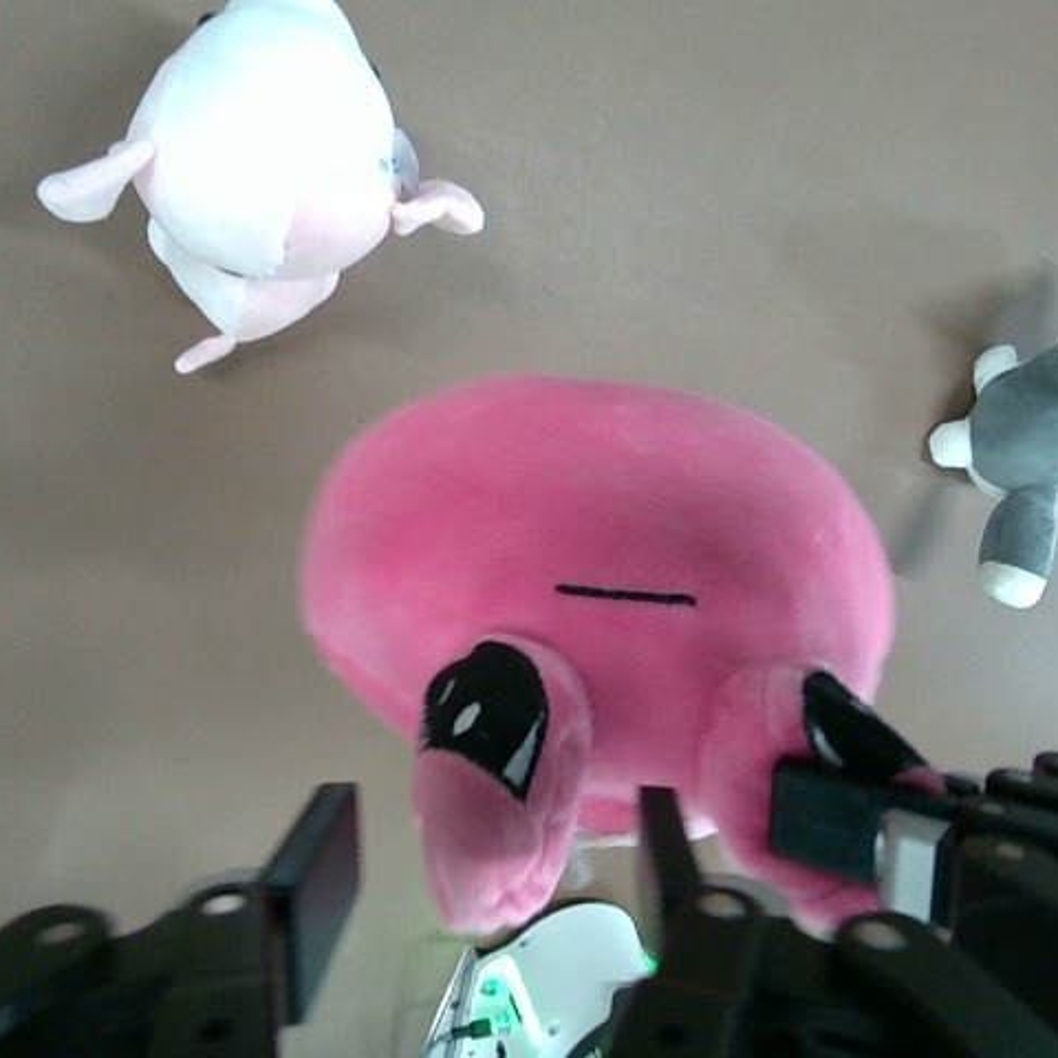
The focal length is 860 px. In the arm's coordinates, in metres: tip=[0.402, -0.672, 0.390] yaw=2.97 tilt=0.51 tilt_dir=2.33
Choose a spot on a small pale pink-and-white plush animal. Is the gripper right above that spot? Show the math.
Small pale pink-and-white plush animal: pixel (265, 155)
Spot straight below the gripper: (434, 749)
Gap right in the image: about 0.003 m
Gap up in the image: about 0.135 m
Image right, in the arm's axes = (cos(yaw), sin(yaw)) = (cos(2.97), sin(2.97)) = (-0.985, 0.171)
Image up, in the arm's axes = (-sin(yaw), cos(yaw)) = (-0.171, -0.985)
Move = gap right * image right + gap up * image up = 0.003 * (-0.985, 0.171) + 0.135 * (-0.171, -0.985) = (-0.026, -0.132) m
Goal = tip + move = (0.402, -0.672) + (-0.026, -0.132) = (0.376, -0.804) m
Length of the move = sqrt((-0.026)^2 + (-0.132)^2) = 0.135 m
Lined up (within 0.02 m)? 0.135 >= 0.02, so no
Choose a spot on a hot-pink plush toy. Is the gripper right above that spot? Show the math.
Hot-pink plush toy: pixel (583, 585)
Spot straight below the gripper: (434, 749)
Gap right in the image: about 0.056 m
Gap up in the image: about 0.016 m
Image right, in the arm's axes = (cos(yaw), sin(yaw)) = (cos(2.97), sin(2.97)) = (-0.985, 0.171)
Image up, in the arm's axes = (-sin(yaw), cos(yaw)) = (-0.171, -0.985)
Move = gap right * image right + gap up * image up = 0.056 * (-0.985, 0.171) + 0.016 * (-0.171, -0.985) = (-0.058, -0.006) m
Goal = tip + move = (0.402, -0.672) + (-0.058, -0.006) = (0.344, -0.678) m
Length of the move = sqrt((-0.058)^2 + (-0.006)^2) = 0.058 m
Lined up (within 0.02 m)? 0.058 >= 0.02, so no
